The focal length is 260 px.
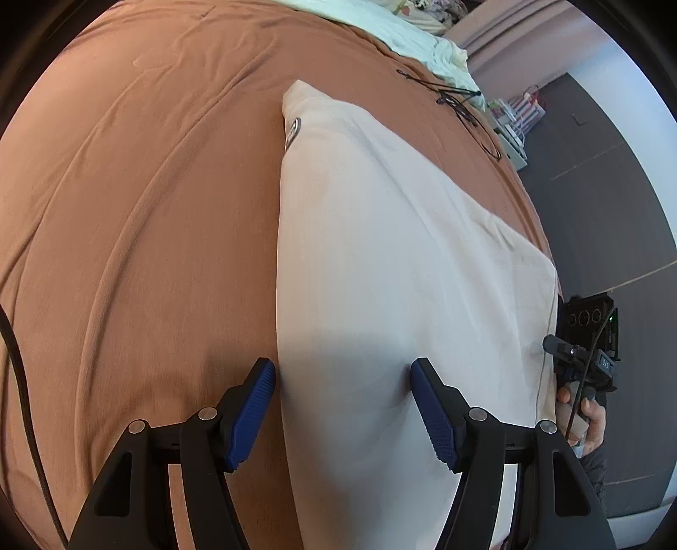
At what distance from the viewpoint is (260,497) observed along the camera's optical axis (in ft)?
0.29

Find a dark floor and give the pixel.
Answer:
[600, 178]

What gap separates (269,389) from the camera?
99 mm

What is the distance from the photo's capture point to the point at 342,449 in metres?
0.09

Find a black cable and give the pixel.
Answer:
(460, 101)

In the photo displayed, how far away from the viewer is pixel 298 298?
0.10 metres

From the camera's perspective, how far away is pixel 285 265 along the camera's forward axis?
11.2cm

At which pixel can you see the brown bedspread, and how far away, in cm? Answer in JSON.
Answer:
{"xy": [140, 220], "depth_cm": 9.5}

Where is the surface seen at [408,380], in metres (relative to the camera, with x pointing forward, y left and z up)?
(0.109, -0.030, -0.039)

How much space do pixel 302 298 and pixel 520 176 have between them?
166.7cm

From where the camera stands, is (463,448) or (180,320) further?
(180,320)

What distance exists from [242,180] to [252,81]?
0.12 m

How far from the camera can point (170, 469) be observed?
0.07 m

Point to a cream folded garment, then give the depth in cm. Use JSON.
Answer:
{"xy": [393, 270], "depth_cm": 11.7}

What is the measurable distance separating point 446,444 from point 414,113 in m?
0.37

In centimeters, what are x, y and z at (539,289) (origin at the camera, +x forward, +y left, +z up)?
(22.1, -21.5, 0.4)

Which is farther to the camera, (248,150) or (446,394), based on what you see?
(248,150)

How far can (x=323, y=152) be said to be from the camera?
11.9 cm

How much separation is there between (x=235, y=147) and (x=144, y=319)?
0.12 m

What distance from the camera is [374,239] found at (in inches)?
4.44

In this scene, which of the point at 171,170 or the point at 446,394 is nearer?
the point at 446,394
